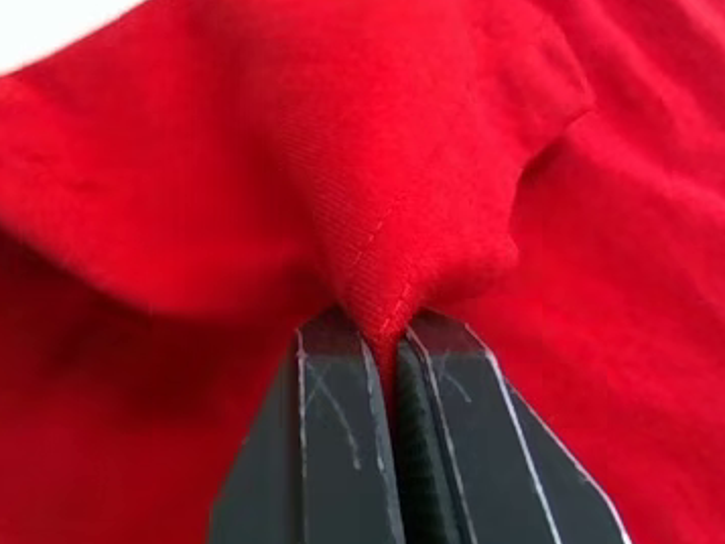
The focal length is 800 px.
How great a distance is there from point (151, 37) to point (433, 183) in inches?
2.33

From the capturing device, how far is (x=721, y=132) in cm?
19.5

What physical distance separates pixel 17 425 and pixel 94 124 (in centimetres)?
4.7

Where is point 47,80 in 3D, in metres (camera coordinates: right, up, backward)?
(-0.052, 0.032, -0.126)

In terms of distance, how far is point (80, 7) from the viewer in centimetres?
15.9

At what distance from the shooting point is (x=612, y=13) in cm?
20.2

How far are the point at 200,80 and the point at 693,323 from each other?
0.108 meters

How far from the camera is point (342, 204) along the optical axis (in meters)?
0.093

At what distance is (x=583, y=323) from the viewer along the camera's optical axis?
0.155 meters

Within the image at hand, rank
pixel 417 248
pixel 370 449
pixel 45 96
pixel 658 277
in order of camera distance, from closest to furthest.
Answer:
pixel 370 449 → pixel 417 248 → pixel 45 96 → pixel 658 277

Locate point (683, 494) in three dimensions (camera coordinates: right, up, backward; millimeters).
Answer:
(55, -38, -143)

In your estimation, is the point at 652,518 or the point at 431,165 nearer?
the point at 431,165

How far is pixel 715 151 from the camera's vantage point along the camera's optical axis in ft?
0.630

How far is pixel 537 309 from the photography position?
0.500 feet

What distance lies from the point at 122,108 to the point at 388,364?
2.71 inches

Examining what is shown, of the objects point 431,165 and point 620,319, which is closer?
point 431,165

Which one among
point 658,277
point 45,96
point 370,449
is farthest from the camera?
point 658,277

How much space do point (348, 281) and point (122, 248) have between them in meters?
0.041

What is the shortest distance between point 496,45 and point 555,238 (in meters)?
0.041

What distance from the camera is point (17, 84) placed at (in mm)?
125

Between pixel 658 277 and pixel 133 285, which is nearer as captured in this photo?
pixel 133 285

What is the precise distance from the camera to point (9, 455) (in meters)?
0.110

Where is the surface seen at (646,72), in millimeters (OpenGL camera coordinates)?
(67, 48, -196)
